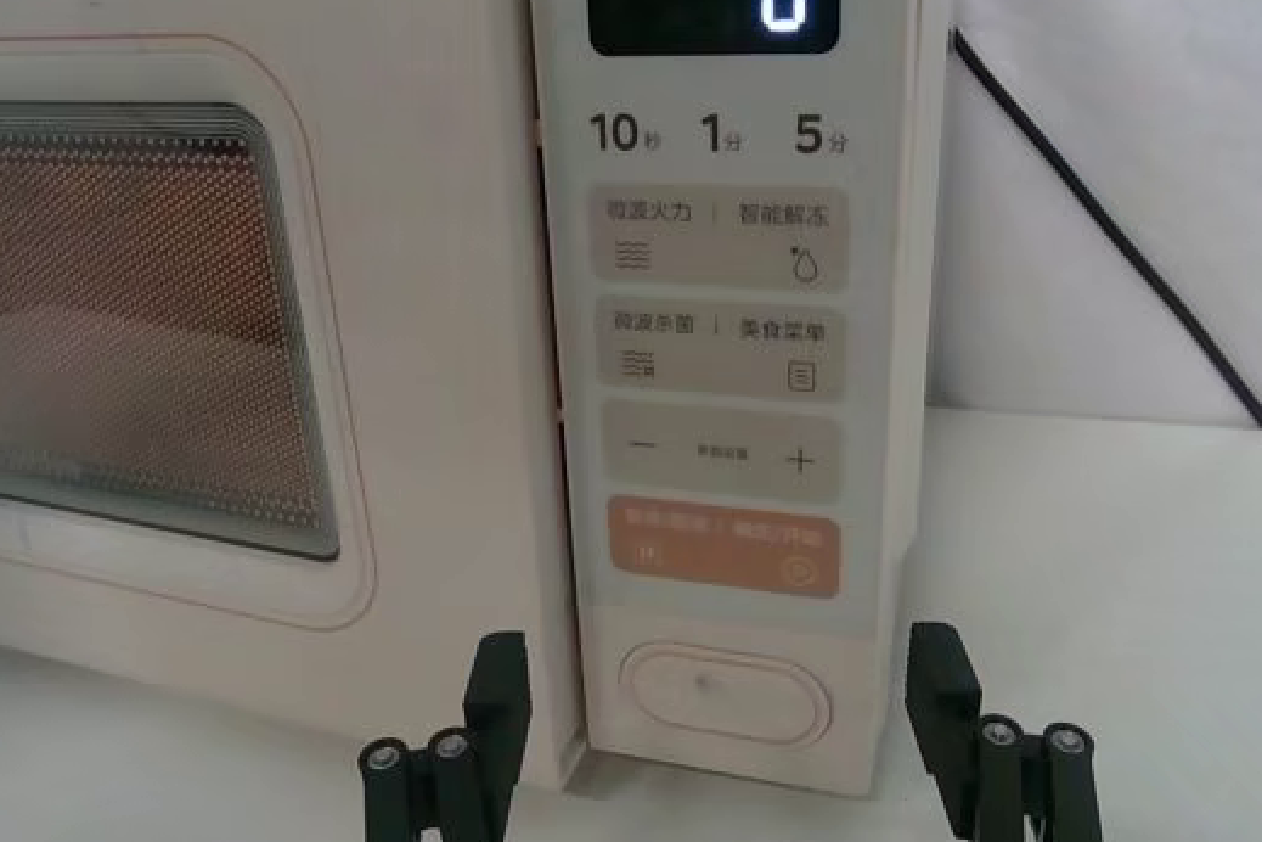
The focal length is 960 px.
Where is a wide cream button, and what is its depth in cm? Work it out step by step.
Location: (735, 706)
Opposite edges: (622, 676), (828, 711)
Size in the image = √((828 - 622)² + (711 - 676)²) = 209 px
True size ≈ 5.6 cm
Depth = focal length × true size / size in the image = 960 × 5.6 / 209 = 25.7 cm
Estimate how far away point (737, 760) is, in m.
0.263
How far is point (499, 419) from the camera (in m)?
0.244
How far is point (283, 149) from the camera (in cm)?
23.4
